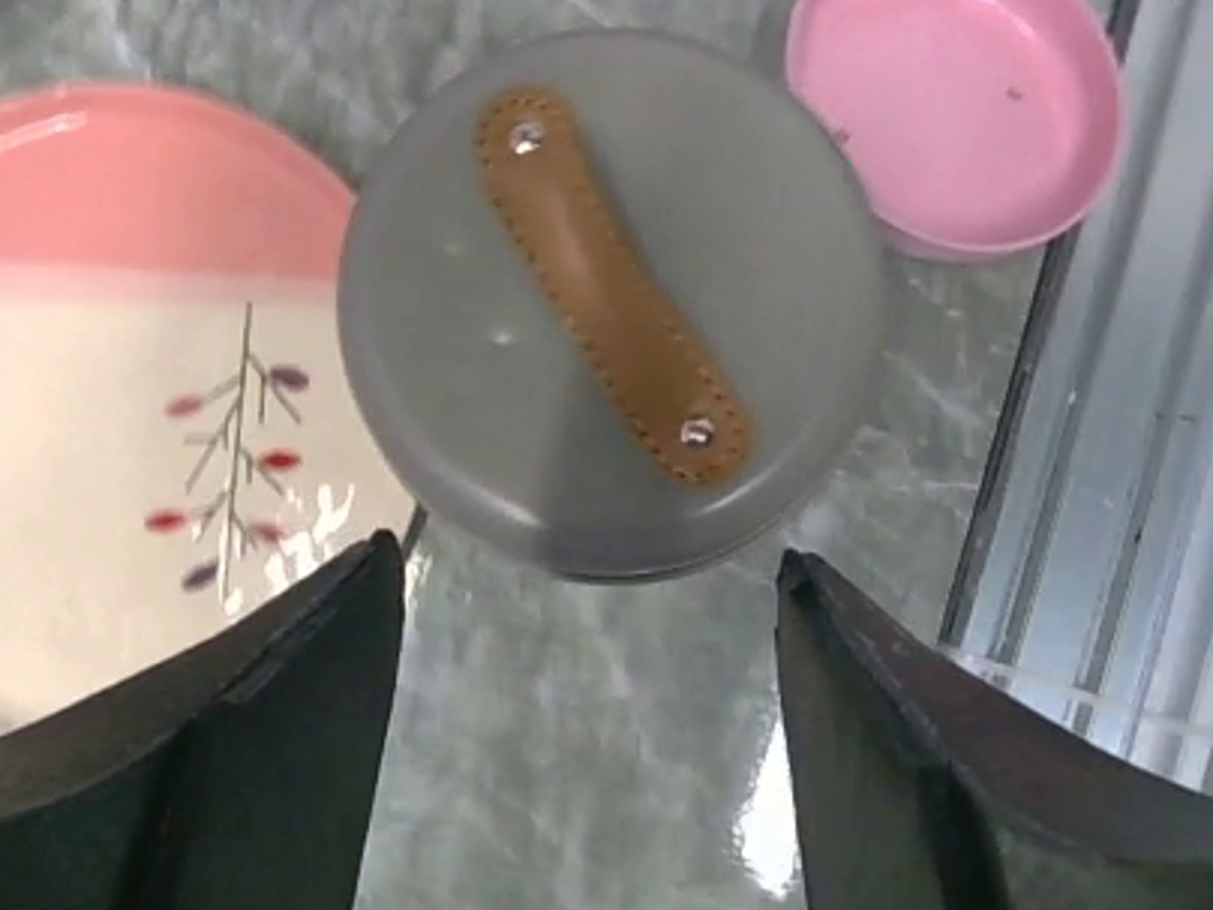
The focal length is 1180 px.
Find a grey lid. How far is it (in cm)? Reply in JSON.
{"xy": [740, 199], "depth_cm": 22.1}
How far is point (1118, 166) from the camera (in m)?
0.391
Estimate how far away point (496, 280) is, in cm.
21.5
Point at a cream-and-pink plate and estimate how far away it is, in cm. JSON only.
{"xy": [58, 430], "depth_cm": 36.8}
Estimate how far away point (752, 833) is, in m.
0.370
